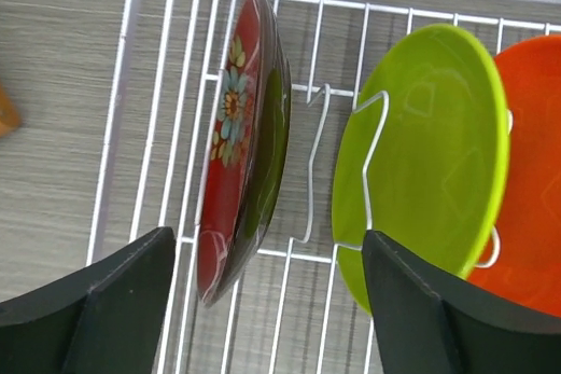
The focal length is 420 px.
Query: Pick right or left: which side of the green plate at pixel (440, 157) is the orange plate at pixel (556, 266) on in the image?
1: left
2: right
Result: 2
Query: Picture-wise, is the green plate at pixel (440, 157) up or down from the orange plate at pixel (556, 266)?
1: up
2: down
Result: 1
